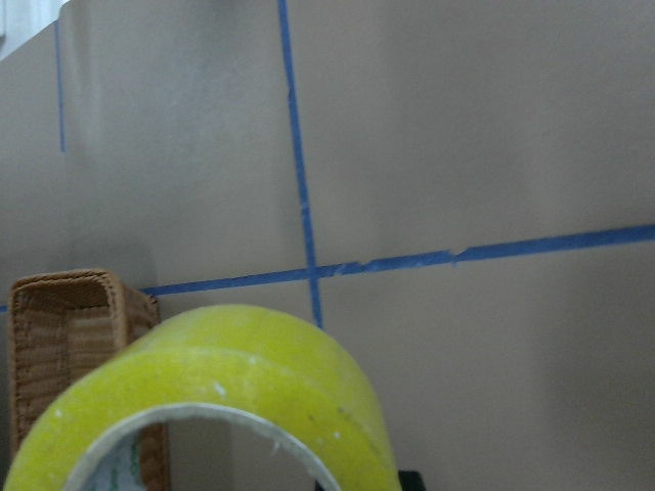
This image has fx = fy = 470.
**Question:** Need the closer of pixel (491,257) and pixel (304,154) to the camera. Answer in JSON.
**Answer:** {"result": "pixel (491,257)"}

**Question:** What is the depth value of the tape near (235,363) in centimeters? Answer in JSON.
**Answer:** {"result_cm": 10.8}

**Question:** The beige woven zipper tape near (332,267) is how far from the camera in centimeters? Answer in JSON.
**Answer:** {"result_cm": null}

